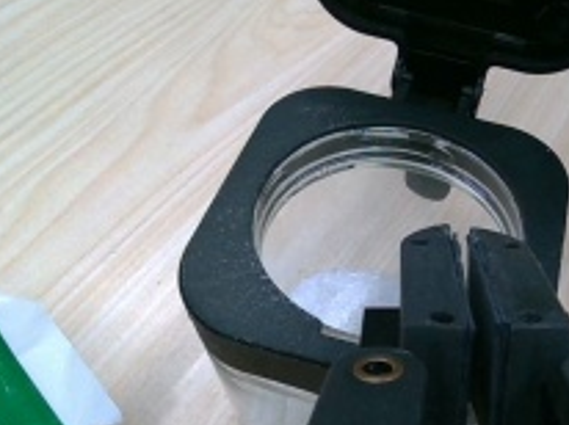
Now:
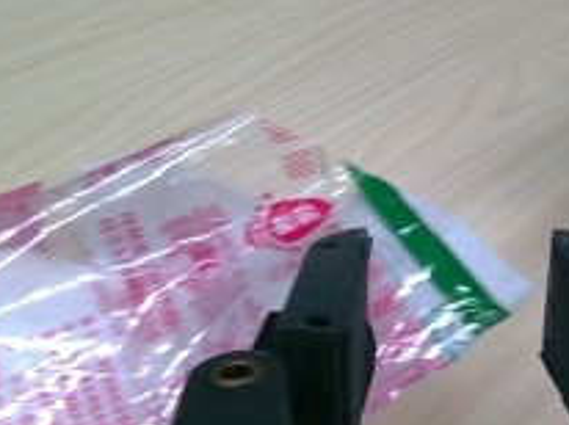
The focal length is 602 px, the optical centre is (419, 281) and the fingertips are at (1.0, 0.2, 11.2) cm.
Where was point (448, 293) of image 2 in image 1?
out of view
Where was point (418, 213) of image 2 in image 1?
out of view
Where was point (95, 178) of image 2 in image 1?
out of view
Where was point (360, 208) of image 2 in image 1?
out of view
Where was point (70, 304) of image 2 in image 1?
out of view
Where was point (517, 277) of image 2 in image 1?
[108, 402]
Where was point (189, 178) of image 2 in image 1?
out of view
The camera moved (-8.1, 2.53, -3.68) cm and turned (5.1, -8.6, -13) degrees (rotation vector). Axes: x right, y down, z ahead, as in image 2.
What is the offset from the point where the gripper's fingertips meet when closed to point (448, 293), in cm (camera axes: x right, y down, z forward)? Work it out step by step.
Match in image 1: out of view, so can't triangulate
Estimated depth ≈ 17.2 cm
Right of the camera = (x − centre x) × depth / focal length = (448 − 419) × 17.2 / 602 = 0.8 cm
Down from the camera = (y − centre y) × depth / focal length = (293 − 281) × 17.2 / 602 = 0.3 cm
From the fingertips = (right, down, depth) − fingertips = (0.8, 0.3, 17.2) − (1.0, 0.2, 11.2) = (-0.2, 0.1, 6.0) cm
Is that point where the fingertips would close? no
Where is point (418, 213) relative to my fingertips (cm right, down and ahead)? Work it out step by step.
Match in image 1: out of view, so can't triangulate
Estimated depth ≈ 19.7 cm
Right of the camera = (x − centre x) × depth / focal length = (418 − 419) × 19.7 / 602 = 0.0 cm
Down from the camera = (y − centre y) × depth / focal length = (213 − 281) × 19.7 / 602 = -2.2 cm
From the fingertips = (right, down, depth) − fingertips = (0.0, -2.2, 19.7) − (1.0, 0.2, 11.2) = (-1.0, -2.4, 8.5) cm
Is that point where the fingertips would close? no
